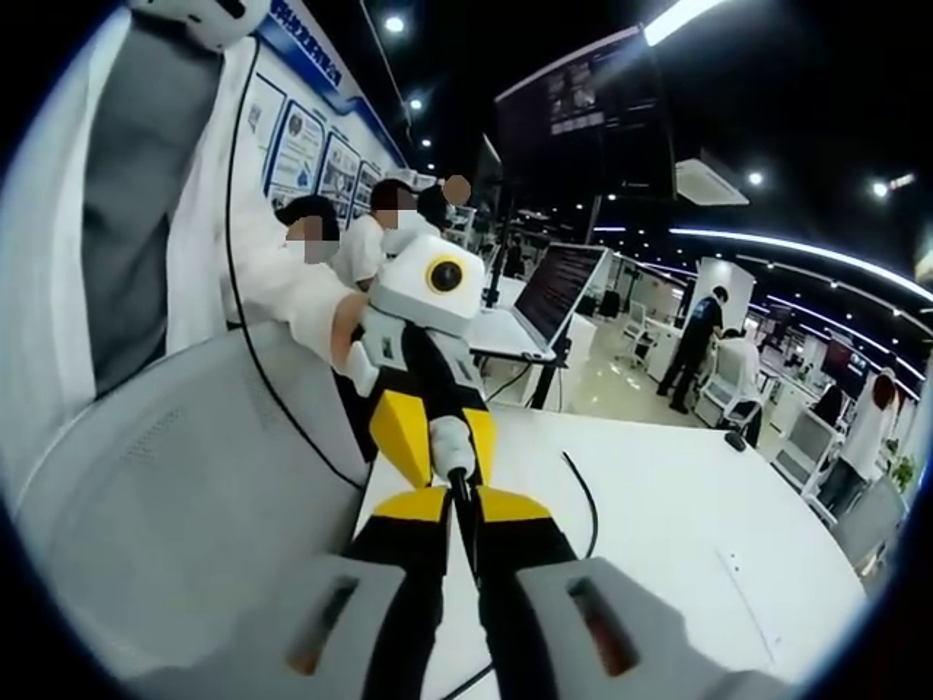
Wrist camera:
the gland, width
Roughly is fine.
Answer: roughly 2 centimeters
